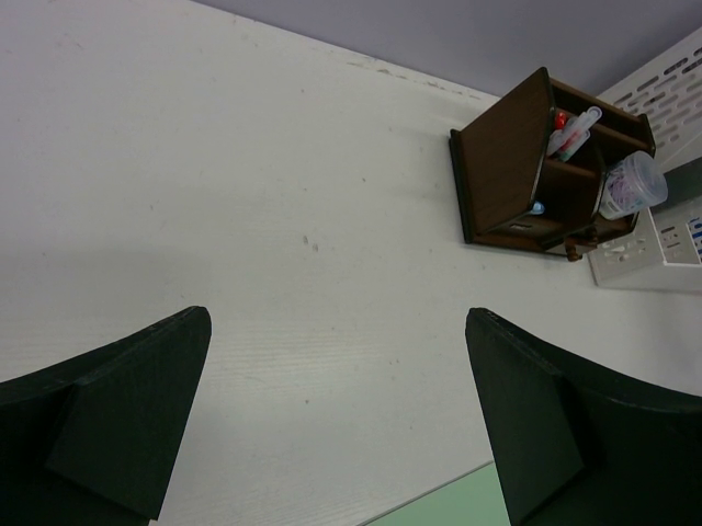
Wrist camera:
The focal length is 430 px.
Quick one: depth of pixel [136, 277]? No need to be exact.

Depth: 30 cm.

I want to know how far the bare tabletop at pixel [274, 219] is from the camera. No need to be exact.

Close to 37 cm.

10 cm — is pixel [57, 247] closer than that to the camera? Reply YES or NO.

NO

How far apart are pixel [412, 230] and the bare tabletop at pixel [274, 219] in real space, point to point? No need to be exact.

It comes to 15 cm.

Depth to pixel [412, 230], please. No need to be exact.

I'd say 45 cm.

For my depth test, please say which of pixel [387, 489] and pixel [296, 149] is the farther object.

Pixel [296, 149] sits farther back.

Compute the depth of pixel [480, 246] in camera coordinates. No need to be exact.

49 cm.

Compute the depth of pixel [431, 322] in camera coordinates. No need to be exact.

It's 42 cm away.

